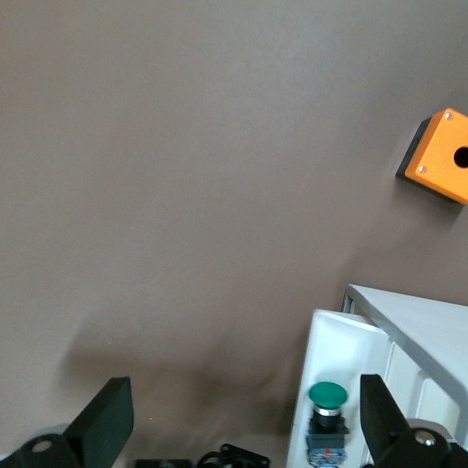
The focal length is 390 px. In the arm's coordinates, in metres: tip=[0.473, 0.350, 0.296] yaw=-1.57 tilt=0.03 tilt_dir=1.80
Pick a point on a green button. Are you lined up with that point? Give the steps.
Green button: pixel (327, 395)
Where the gripper would land: (266, 261)
Gap right in the image ≈ 0.060 m
Gap up in the image ≈ -0.116 m
Image right, in the arm's axes = (cos(yaw), sin(yaw)) = (cos(-1.57), sin(-1.57)) = (0.001, -1.000)
Image up, in the arm's axes = (-sin(yaw), cos(yaw)) = (1.000, 0.001)
Move = gap right · image right + gap up · image up = 0.060 · (0.001, -1.000) + (-0.116) · (1.000, 0.001) = (-0.116, -0.060) m
Goal = tip + move = (0.473, 0.350) + (-0.116, -0.060) = (0.357, 0.290) m
Length of the move = √((-0.116)² + (-0.060)²) = 0.131 m
Lined up (within 0.02 m)? 0.131 ≥ 0.02, so no
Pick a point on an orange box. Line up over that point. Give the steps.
Orange box: pixel (456, 159)
Where the gripper would land: (266, 261)
Gap right in the image ≈ 0.196 m
Gap up in the image ≈ 0.111 m
Image right, in the arm's axes = (cos(yaw), sin(yaw)) = (cos(-1.57), sin(-1.57)) = (0.001, -1.000)
Image up, in the arm's axes = (-sin(yaw), cos(yaw)) = (1.000, 0.001)
Move = gap right · image right + gap up · image up = 0.196 · (0.001, -1.000) + 0.111 · (1.000, 0.001) = (0.111, -0.196) m
Goal = tip + move = (0.473, 0.350) + (0.111, -0.196) = (0.584, 0.154) m
Length of the move = √(0.111² + (-0.196)²) = 0.225 m
Lined up before moving (within 0.02 m)? 0.225 ≥ 0.02, so no
